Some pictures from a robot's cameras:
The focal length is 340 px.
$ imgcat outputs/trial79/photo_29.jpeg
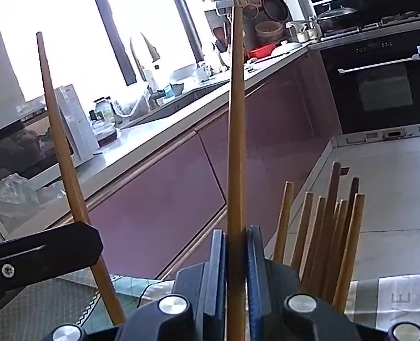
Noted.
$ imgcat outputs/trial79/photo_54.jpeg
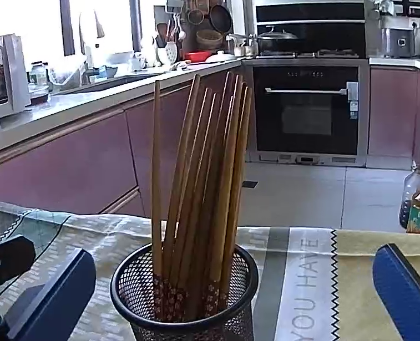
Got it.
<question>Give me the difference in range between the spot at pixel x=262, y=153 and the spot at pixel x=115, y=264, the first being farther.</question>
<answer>Relative to the camera, the spot at pixel x=262, y=153 is deeper than the spot at pixel x=115, y=264 by 2.22 meters.</answer>
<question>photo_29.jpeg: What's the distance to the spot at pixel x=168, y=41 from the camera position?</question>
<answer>The distance between the lens and the spot at pixel x=168, y=41 is 2.20 meters.</answer>
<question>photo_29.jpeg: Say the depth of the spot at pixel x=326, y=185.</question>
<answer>From the look of it, the spot at pixel x=326, y=185 is 2.00 meters from the camera.</answer>
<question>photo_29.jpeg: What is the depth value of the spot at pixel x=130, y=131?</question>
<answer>The depth at the spot at pixel x=130, y=131 is 1.31 meters.</answer>
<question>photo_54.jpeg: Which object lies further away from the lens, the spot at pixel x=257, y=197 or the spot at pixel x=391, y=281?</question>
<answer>For the spot at pixel x=257, y=197 versus the spot at pixel x=391, y=281, the deeper object is the spot at pixel x=257, y=197.</answer>
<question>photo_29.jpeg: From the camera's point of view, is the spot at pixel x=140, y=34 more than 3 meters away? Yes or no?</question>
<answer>no</answer>
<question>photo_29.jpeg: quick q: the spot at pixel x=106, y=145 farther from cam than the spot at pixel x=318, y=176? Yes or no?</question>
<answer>no</answer>
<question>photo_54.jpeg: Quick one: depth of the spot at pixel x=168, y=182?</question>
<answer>The spot at pixel x=168, y=182 is at a depth of 1.57 meters.</answer>
